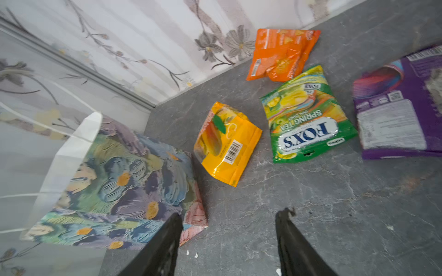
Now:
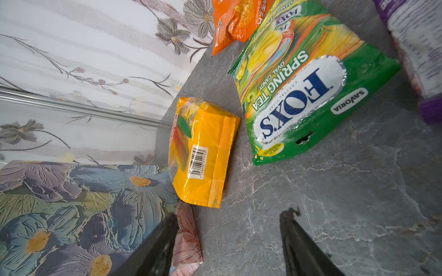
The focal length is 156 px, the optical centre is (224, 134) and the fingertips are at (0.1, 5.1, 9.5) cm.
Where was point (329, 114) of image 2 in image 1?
[325, 145]
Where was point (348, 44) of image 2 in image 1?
[340, 116]
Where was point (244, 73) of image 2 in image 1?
[276, 105]
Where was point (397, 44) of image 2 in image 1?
[358, 124]
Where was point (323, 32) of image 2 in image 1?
[330, 105]
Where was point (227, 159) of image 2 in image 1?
[249, 155]
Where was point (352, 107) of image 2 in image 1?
[336, 145]
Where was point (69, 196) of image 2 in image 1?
[140, 153]
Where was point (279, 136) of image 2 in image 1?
[295, 149]
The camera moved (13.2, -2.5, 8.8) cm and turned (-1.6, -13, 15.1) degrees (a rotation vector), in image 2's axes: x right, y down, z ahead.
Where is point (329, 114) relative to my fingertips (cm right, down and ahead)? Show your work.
Same point in image 1: (325, 145)
Lens distortion: small
Without the rotation = (325, 145) rotated by (1.6, 13, -15.1) degrees = (383, 105)
Disparity in x = 383 - 329 = 54 px
Pixels from centre = 383 - 224 = 159 px
Depth = (focal length * move right - pixels from centre * move ahead) / disparity = (156 * 13.2 - 159 * 8.8) / 54 = (2059.2 - 1399.2) / 54 = 660 / 54 = 12.2 cm
Right of the camera ~ 8.2 cm
Down from the camera ~ -1.4 cm
From the fingertips = (right, down, depth) - fingertips = (8.2, -1.4, 12.2) - (0.1, 5.1, 9.5) = (8.1, -6.5, 2.7) cm
Between the fingers? no
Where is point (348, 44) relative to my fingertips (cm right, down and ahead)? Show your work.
Same point in image 1: (340, 116)
Lens distortion: small
Without the rotation = (340, 116) rotated by (1.6, 13, -15.1) degrees = (396, 65)
Disparity in x = 396 - 348 = 48 px
Pixels from centre = 396 - 224 = 172 px
Depth = (focal length * move right - pixels from centre * move ahead) / disparity = (156 * 13.2 - 172 * 8.8) / 48 = (2059.2 - 1513.6) / 48 = 545.6 / 48 = 11.4 cm
Right of the camera ~ 9.0 cm
Down from the camera ~ -6.1 cm
From the fingertips = (right, down, depth) - fingertips = (9.0, -6.1, 11.4) - (0.1, 5.1, 9.5) = (8.9, -11.2, 1.9) cm
Between the fingers? no
